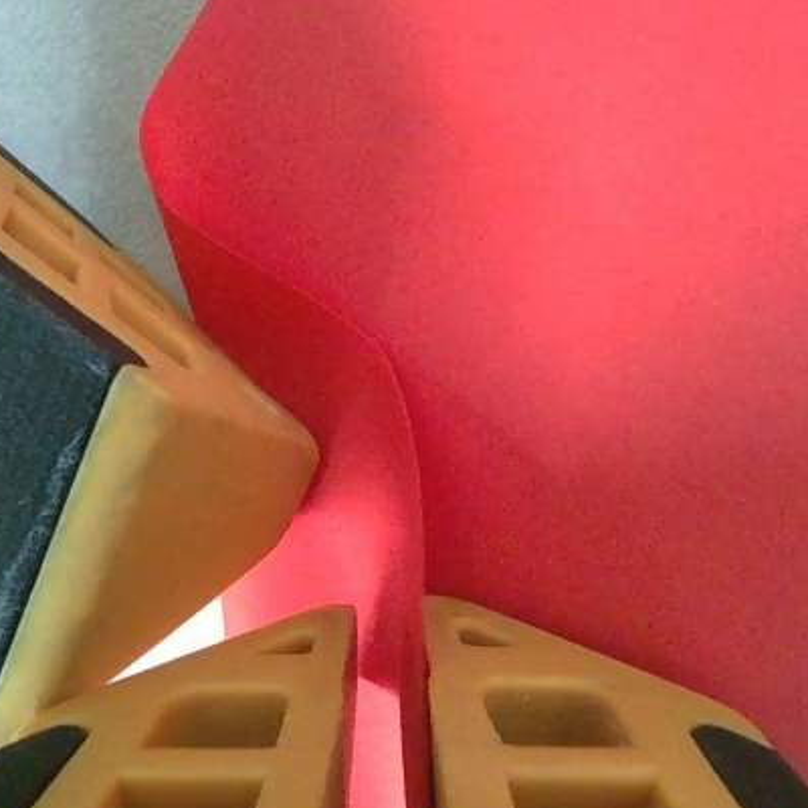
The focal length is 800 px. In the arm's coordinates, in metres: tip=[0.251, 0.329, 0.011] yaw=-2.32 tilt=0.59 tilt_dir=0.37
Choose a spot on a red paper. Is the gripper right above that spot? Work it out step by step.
Red paper: pixel (657, 160)
Going straight down, the gripper lands at: (390, 635)
Error right in the image ≈ 0.027 m
Error up in the image ≈ 0.054 m
Image right, in the arm's axes = (cos(yaw), sin(yaw)) = (cos(-2.32), sin(-2.32)) = (-0.681, -0.732)
Image up, in the arm's axes = (-sin(yaw), cos(yaw)) = (0.732, -0.681)
Move = error right · image right + error up · image up = 0.027 · (-0.681, -0.732) + 0.054 · (0.732, -0.681) = (0.021, -0.057) m
New position = tip + move = (0.251, 0.329) + (0.021, -0.057) = (0.272, 0.272) m
Distance to move = √(0.021² + (-0.057)²) = 0.061 m
Lined up (within 0.02 m)? 0.061 ≥ 0.02, so no
